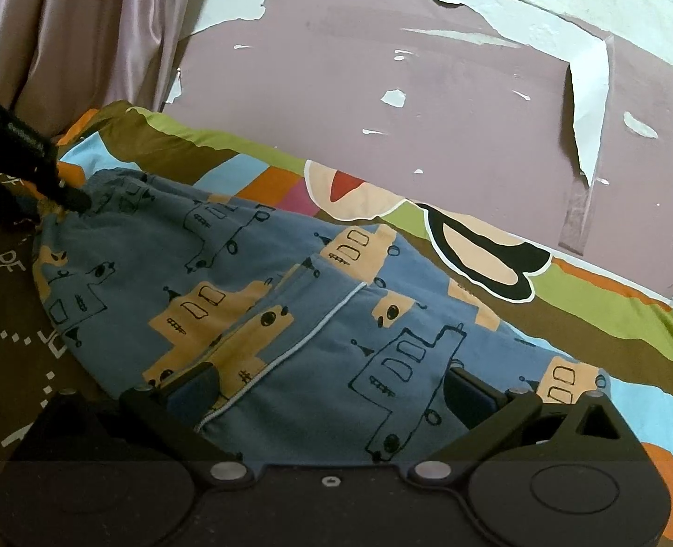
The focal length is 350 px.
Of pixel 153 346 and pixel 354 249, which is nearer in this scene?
pixel 153 346

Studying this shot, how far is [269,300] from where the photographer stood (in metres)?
0.20

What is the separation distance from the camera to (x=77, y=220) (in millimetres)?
206

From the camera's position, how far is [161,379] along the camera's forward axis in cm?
14.4

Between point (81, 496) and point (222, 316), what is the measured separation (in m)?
0.15

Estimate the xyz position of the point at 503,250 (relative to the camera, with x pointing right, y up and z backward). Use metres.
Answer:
(0.172, 0.025, -0.333)

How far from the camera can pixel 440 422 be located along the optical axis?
148 mm

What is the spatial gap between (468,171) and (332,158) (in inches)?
6.98

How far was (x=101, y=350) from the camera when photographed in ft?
0.48

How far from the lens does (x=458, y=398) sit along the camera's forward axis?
0.12 m

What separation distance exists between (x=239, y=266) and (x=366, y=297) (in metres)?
0.08

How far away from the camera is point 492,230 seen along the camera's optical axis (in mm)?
363

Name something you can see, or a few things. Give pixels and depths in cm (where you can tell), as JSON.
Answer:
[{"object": "colourful bedsheet", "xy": [607, 318], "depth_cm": 26.9}, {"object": "pale curtain", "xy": [70, 34]}, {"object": "pink wall", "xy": [420, 103], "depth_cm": 38.3}]

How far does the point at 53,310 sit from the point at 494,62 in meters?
0.48

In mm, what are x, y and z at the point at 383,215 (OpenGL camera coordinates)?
(46, 56, -336)

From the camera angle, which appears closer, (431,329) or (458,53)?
(431,329)

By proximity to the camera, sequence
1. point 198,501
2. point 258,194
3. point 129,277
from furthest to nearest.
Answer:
point 258,194
point 129,277
point 198,501

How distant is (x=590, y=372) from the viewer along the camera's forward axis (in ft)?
0.55
